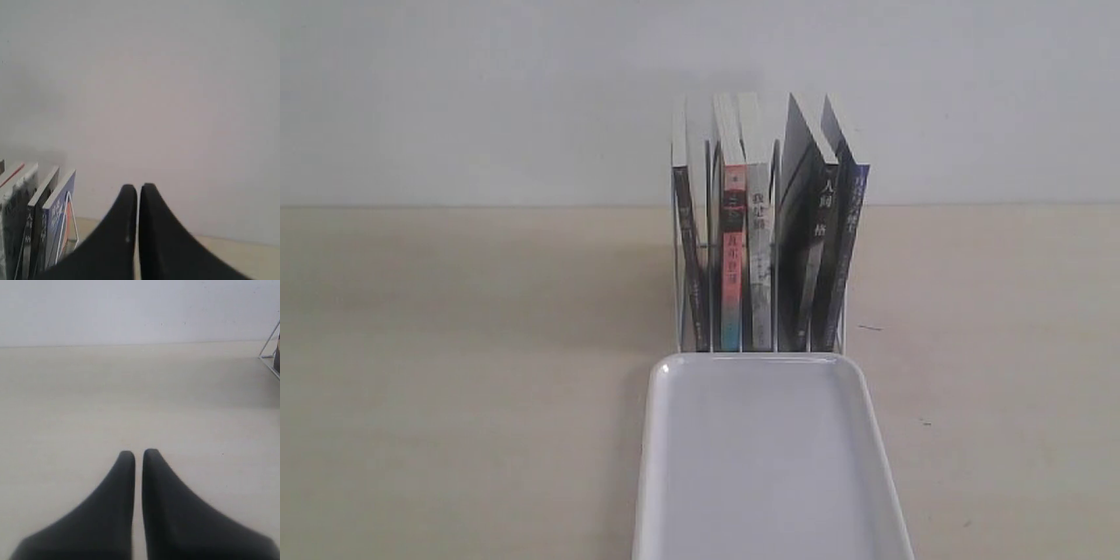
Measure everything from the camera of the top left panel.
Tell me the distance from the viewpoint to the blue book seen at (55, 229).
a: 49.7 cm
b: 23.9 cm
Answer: a
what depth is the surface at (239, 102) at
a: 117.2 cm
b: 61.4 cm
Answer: b
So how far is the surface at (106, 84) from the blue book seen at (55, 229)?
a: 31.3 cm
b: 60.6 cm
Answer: a
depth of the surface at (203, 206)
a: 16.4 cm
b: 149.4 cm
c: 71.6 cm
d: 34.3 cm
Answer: c
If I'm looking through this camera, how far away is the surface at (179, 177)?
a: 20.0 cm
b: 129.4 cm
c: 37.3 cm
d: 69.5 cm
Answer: d
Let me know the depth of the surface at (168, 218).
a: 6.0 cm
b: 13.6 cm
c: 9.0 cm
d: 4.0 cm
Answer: c
